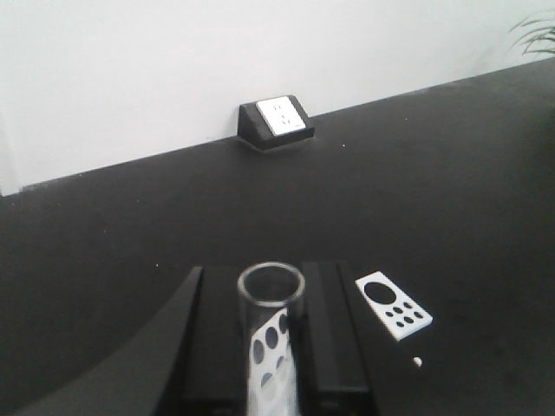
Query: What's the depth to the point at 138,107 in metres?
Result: 0.744
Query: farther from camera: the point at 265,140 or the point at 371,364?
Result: point at 265,140
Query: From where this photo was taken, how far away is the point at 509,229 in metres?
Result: 0.703
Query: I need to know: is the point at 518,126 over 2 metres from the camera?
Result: no
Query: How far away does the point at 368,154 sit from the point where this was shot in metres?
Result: 0.889
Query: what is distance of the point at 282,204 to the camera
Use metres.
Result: 0.707
